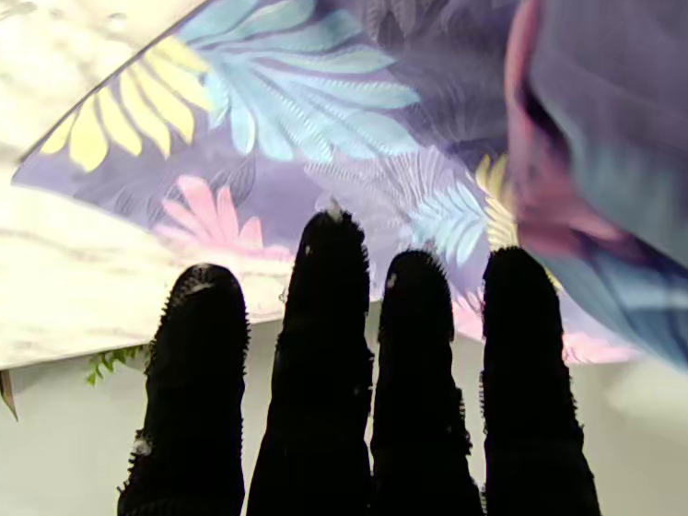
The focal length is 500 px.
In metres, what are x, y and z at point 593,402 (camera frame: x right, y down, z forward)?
(0.312, 0.180, 0.599)

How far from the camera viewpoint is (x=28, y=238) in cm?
28.5

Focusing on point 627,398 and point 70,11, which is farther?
point 627,398

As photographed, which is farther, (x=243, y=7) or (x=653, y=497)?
(x=653, y=497)

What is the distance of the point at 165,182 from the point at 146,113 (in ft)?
0.166

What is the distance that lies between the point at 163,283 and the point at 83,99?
0.189 metres

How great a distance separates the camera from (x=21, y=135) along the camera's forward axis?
20.9 cm

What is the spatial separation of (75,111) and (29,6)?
0.156ft

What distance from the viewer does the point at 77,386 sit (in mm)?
591

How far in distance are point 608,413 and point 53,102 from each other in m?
0.642

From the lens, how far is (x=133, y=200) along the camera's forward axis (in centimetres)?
25.8

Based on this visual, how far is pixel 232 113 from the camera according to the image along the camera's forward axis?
0.206 m

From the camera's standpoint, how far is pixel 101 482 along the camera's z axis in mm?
539

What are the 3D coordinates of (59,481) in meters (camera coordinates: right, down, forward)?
(-0.279, 0.222, 0.548)

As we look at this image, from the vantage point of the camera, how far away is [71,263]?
320 millimetres

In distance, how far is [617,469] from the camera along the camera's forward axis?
1.837ft

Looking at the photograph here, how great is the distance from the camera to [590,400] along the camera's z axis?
59.8 cm

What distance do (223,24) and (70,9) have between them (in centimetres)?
4.2

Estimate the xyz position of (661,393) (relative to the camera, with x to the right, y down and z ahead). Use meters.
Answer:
(0.410, 0.176, 0.606)

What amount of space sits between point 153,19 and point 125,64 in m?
0.024
